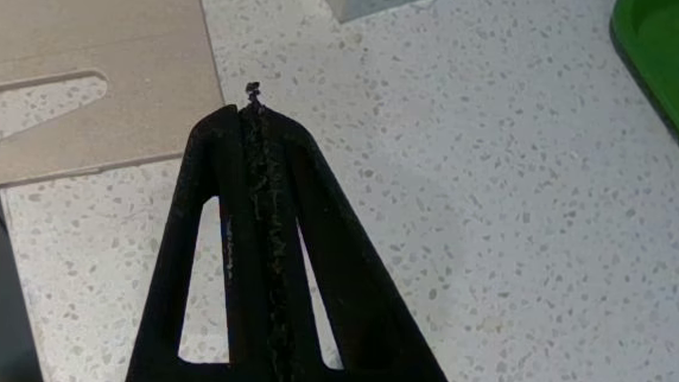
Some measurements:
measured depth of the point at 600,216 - 0.337 meters
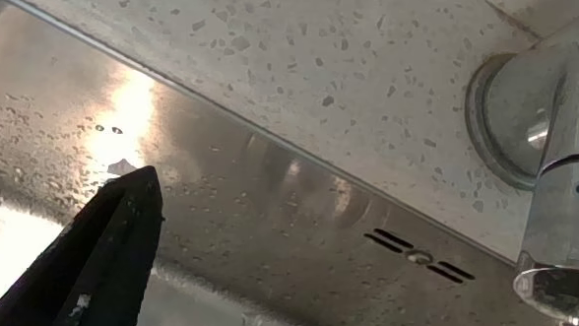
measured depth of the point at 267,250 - 0.327 meters
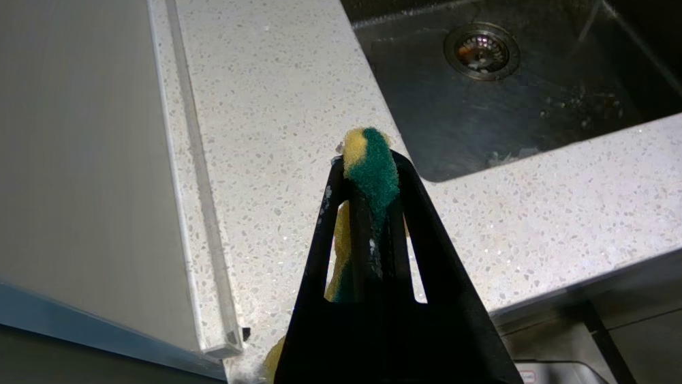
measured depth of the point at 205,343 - 0.250 meters
